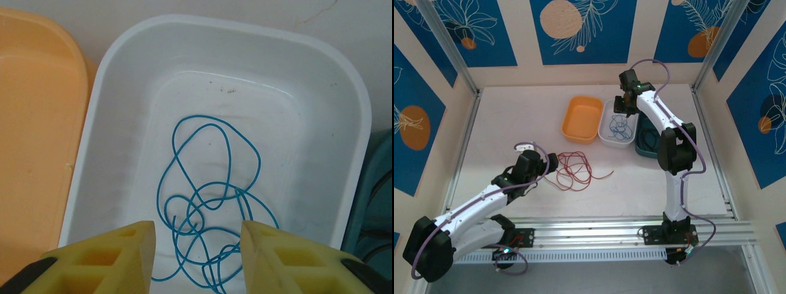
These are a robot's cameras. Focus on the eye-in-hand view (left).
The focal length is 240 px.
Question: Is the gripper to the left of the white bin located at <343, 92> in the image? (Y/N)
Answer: Y

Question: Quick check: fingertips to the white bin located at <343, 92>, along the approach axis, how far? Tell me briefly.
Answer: 7.2 centimetres ahead.

